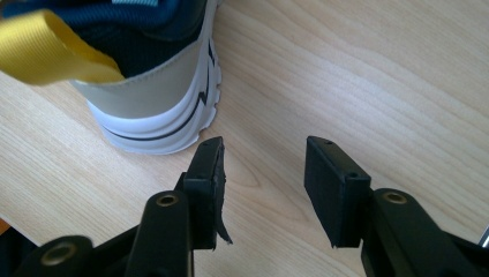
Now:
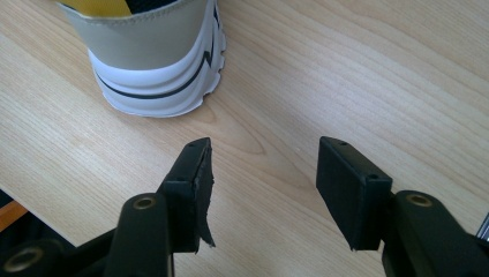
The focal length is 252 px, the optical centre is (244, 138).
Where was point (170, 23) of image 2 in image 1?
[164, 79]
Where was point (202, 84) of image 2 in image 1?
[198, 121]
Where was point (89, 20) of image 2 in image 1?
[85, 85]
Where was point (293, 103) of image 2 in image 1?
[288, 136]
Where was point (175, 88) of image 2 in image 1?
[173, 129]
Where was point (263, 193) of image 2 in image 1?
[258, 225]
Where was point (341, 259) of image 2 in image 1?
out of view
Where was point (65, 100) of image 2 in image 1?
[65, 134]
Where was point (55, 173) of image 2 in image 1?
[58, 206]
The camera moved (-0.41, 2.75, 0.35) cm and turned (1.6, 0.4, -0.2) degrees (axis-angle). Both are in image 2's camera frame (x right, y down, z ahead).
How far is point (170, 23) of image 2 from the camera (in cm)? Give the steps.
In image 1: (164, 79)
Lens distortion: small
Corrected for the turn = (164, 79) rotated by (-1.6, -0.4, 0.2) degrees = (163, 86)
Disparity in y = 86 - 23 = 63 px
Pixels from centre = 86 - 138 = -52 px
Depth = (focal length * move down - pixels from centre * move ahead) / disparity = (252 * 2.75 - (-52) * 0.35) / 63 = (693 - (-18.2)) / 63 = 711.2 / 63 = 11.3 cm
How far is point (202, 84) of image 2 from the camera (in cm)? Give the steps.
In image 1: (198, 121)
Lens distortion: small
Corrected for the turn = (198, 121) rotated by (-1.6, -0.4, 0.2) degrees = (196, 128)
Disparity in y = 128 - 84 = 44 px
Pixels from centre = 128 - 138 = -10 px
Depth = (focal length * move down - pixels from centre * move ahead) / disparity = (252 * 2.75 - (-10) * 0.35) / 44 = (693 - (-3.5)) / 44 = 696.5 / 44 = 15.8 cm
